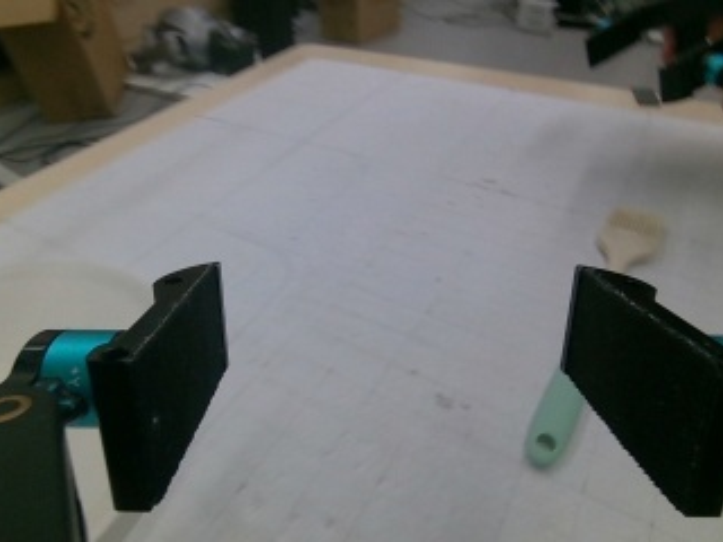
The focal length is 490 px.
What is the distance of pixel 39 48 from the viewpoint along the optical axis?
1.86 metres

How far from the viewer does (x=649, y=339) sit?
0.260 ft

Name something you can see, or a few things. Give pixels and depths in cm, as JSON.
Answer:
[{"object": "brush", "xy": [561, 412], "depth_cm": 21.8}]

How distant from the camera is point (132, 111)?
204.9 cm

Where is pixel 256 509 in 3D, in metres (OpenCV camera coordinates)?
(-0.041, 0.093, 0.190)

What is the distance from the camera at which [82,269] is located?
0.28 metres

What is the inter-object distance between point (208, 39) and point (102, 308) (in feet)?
7.57

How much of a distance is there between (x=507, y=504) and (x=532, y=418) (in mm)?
41

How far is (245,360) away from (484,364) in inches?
4.67

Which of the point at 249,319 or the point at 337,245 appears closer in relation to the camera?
the point at 249,319

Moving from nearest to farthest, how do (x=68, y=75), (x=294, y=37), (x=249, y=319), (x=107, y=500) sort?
1. (x=107, y=500)
2. (x=249, y=319)
3. (x=68, y=75)
4. (x=294, y=37)

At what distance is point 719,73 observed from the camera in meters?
0.27

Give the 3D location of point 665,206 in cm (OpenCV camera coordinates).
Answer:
(20.4, -4.3, 33.3)

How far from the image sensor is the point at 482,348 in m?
0.25

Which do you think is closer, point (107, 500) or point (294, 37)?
point (107, 500)

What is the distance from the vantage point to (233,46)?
2202mm

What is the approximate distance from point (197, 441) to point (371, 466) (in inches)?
3.03

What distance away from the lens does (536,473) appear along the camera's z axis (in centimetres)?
19.8
